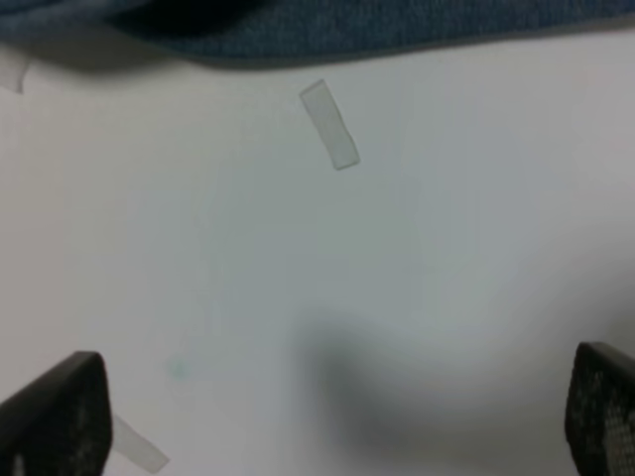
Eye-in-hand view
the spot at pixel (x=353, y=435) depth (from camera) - 0.232 m
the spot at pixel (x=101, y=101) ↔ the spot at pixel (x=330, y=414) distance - 0.138 m
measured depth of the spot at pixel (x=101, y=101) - 0.195 m
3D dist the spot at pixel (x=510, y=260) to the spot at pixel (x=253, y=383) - 0.104 m
